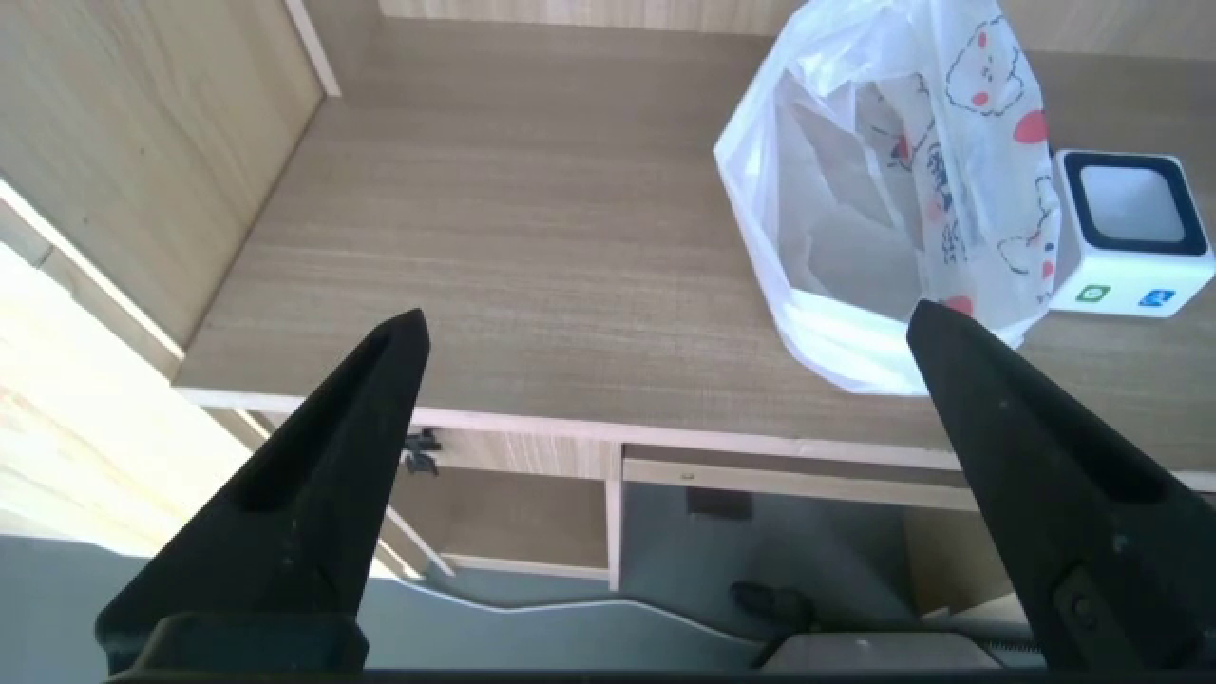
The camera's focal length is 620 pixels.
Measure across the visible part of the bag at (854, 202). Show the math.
True size ≈ 22.0 cm
Edge pixels: (743, 241), (1048, 135)
Apparent size = √((1048 − 743)² + (241 − 135)²) = 323 px
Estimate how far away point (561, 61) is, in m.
0.628
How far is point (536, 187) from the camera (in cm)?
52.8
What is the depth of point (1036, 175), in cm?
40.3
